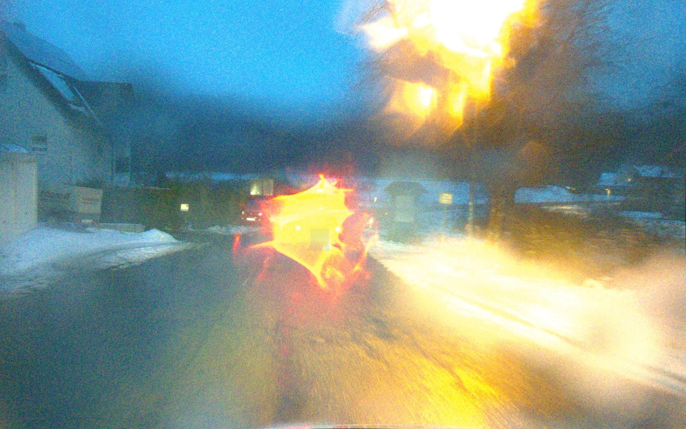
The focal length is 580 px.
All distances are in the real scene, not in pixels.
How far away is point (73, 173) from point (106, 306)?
25.6 m

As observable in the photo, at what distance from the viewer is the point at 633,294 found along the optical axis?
30.3ft

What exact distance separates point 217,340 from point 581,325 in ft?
15.2

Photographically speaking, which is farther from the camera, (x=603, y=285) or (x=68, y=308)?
(x=603, y=285)

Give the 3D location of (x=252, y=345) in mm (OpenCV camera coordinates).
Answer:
(-1174, 1563, 7037)

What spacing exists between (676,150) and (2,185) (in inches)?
669

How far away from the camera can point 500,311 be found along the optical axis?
881 centimetres

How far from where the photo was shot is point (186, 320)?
26.4 feet

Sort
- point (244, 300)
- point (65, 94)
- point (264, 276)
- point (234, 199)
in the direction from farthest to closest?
point (234, 199), point (65, 94), point (264, 276), point (244, 300)

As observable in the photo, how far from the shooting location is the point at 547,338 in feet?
23.6

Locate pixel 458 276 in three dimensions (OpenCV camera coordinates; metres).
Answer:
(2.61, 1.47, 13.64)

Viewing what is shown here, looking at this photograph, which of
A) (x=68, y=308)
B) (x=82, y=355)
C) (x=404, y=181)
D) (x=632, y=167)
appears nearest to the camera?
(x=82, y=355)

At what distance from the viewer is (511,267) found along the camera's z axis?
14.3 metres

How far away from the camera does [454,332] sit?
7.62 m

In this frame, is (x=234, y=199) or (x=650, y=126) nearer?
(x=650, y=126)

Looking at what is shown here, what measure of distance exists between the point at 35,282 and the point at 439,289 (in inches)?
312

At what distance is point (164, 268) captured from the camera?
27669mm

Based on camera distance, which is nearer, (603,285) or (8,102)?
(603,285)

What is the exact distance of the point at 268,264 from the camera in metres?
17.1

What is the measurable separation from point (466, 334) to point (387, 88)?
36.1 ft

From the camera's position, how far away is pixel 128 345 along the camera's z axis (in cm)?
671

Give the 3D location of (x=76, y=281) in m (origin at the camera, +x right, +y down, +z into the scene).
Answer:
(-5.55, 1.36, 11.78)

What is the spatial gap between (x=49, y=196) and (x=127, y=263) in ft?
24.0
